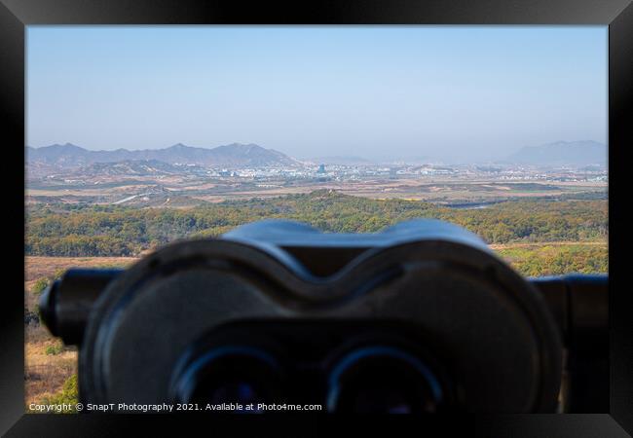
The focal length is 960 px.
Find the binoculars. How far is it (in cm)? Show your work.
Location: (336, 324)
Edge pixels: (44, 316), (605, 332)
Size in the image = sqrt((605 - 44)^2 + (332 - 316)^2) = 561 px
True size ≈ 26.0 cm
Distance from the camera = focal length * true size / size in the image = 960 * 26.0 / 561 = 44.5 cm
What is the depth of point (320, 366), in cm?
44.6
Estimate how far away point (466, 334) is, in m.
0.44
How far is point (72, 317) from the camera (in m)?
0.47
